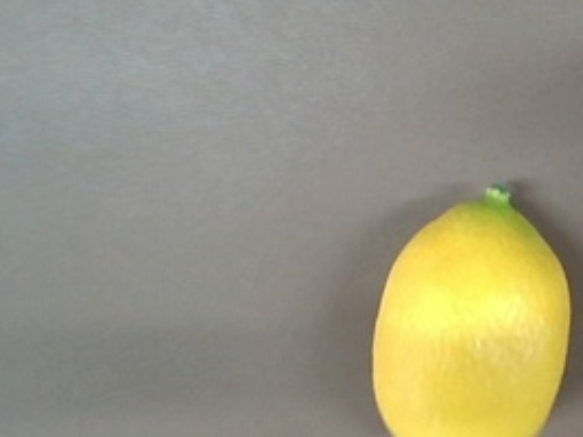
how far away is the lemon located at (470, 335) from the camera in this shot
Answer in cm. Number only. 24.6
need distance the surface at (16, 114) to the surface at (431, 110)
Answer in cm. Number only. 14.8
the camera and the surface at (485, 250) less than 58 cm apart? yes
